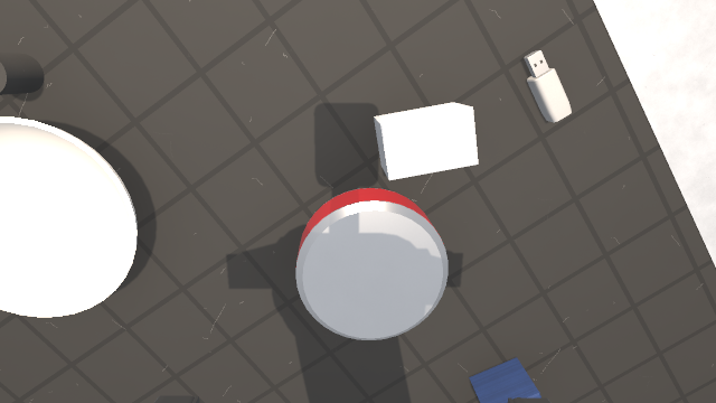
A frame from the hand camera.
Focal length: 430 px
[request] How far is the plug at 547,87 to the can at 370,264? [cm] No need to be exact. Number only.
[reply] 14
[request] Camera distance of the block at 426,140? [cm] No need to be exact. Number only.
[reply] 21
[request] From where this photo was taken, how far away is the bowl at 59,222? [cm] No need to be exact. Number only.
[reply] 25
